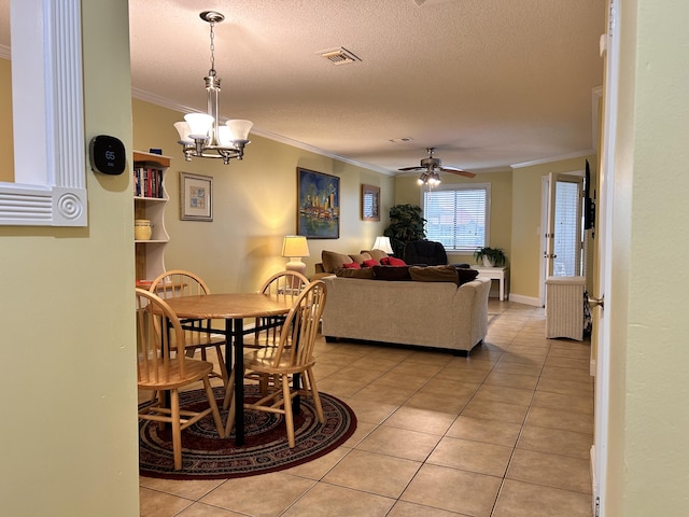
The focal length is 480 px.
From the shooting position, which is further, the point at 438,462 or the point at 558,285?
the point at 558,285

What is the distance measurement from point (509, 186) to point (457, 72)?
5949 mm

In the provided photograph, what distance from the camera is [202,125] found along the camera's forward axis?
3049mm

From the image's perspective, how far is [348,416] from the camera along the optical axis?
3.14 meters

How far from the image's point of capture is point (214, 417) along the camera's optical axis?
9.21ft

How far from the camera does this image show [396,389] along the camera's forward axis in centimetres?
372

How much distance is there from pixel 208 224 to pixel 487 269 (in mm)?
5534

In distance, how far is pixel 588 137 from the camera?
6.17 m

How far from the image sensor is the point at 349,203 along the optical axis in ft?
27.3

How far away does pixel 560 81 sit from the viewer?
3982mm

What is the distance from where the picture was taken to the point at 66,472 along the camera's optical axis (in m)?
1.24

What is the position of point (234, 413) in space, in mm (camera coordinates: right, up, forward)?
(-649, -908, 2850)

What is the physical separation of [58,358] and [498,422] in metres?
2.62

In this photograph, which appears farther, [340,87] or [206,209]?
[206,209]

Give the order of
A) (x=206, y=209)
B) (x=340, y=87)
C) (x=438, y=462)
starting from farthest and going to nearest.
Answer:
1. (x=206, y=209)
2. (x=340, y=87)
3. (x=438, y=462)

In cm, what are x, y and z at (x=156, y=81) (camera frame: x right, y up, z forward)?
(-157, 148, 406)

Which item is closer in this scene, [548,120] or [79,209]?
[79,209]

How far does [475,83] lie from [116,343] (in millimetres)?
3622

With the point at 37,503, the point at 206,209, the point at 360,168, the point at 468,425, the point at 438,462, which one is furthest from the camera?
the point at 360,168

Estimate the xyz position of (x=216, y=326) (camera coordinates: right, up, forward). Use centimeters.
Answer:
(-137, -73, 520)

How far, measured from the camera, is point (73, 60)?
1.21 meters

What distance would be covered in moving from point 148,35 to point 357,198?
18.8ft

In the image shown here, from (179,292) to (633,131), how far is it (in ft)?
14.1
